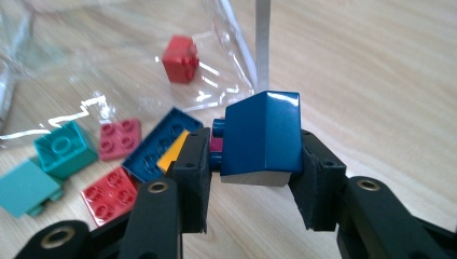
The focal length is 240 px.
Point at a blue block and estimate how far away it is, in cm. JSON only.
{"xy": [140, 163], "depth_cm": 18.2}
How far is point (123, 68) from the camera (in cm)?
24.2
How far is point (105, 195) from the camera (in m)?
0.16
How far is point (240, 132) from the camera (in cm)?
9.5
